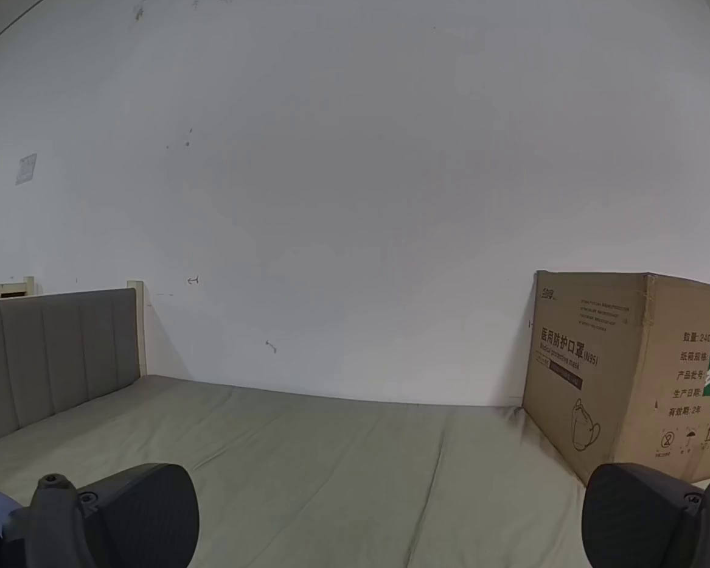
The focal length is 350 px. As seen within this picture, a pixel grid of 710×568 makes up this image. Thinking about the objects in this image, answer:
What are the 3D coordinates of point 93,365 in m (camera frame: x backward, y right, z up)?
(-0.955, -0.908, -0.259)

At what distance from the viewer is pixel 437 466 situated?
0.71m

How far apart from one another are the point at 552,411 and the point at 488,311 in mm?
406

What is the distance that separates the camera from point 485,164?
1.10 metres

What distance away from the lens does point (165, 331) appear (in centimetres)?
126.9

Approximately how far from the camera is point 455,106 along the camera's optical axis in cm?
110.8

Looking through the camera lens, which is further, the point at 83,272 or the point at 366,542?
the point at 83,272

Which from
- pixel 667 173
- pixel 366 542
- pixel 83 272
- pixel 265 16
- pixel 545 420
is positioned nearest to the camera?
pixel 366 542

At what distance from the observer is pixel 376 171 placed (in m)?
1.15

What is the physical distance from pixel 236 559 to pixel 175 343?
1.03 metres

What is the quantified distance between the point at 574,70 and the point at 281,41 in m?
1.18

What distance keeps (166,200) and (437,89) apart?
112.5cm

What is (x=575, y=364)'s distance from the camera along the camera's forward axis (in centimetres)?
75.9

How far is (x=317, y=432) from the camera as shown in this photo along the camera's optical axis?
2.910ft

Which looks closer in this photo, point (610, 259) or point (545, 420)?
point (545, 420)

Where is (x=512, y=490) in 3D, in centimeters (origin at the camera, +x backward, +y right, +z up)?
(-59.2, 32.8, -43.7)

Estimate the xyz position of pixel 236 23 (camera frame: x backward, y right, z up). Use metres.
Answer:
(-1.207, -0.549, 1.153)

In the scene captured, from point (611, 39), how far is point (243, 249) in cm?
180.0

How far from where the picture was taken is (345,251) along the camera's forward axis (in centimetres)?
117.2

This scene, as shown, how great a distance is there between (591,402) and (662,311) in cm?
28.3

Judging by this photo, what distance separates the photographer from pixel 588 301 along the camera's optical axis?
2.388ft

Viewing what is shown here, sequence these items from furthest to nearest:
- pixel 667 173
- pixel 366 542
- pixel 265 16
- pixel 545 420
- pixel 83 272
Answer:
pixel 83 272 > pixel 265 16 > pixel 667 173 > pixel 545 420 > pixel 366 542

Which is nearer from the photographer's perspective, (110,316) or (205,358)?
(110,316)
